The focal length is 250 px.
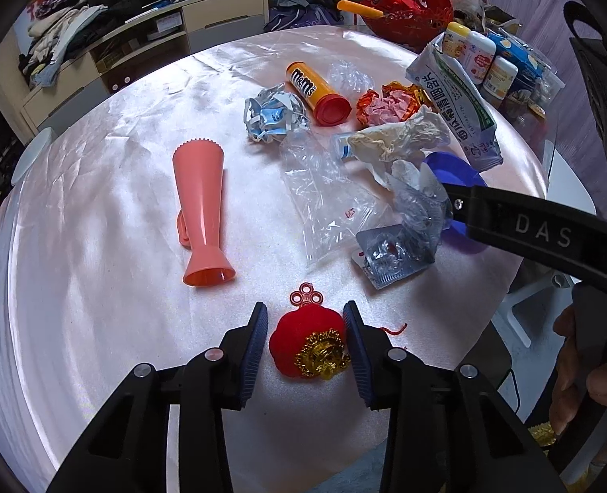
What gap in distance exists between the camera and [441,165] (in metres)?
0.166

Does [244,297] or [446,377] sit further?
[244,297]

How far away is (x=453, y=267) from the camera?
13.7 centimetres

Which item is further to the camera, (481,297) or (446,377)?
(481,297)

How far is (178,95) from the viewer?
223mm

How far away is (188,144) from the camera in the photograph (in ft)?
0.441

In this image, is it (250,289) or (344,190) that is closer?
(250,289)

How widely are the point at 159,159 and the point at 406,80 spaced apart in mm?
300

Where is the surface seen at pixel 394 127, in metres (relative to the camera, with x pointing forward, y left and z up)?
(0.129, -0.055, 0.072)

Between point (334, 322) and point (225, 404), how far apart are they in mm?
58

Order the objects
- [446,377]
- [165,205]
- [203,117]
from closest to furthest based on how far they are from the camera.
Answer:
[446,377] < [165,205] < [203,117]

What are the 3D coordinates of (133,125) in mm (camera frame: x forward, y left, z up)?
(201, 190, 135)

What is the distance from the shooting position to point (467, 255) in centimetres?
14.1

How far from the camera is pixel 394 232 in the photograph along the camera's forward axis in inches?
5.21

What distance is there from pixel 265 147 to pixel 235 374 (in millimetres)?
159

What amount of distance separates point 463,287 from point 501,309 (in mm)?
571

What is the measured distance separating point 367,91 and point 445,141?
0.266 feet

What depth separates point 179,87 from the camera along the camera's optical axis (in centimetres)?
23.3

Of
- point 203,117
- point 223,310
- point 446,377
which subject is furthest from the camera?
point 203,117

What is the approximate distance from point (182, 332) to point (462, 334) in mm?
164

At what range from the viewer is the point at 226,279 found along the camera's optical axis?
0.129m

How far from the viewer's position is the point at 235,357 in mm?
79

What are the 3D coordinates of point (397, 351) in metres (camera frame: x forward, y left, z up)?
(0.077, -0.033, -0.037)
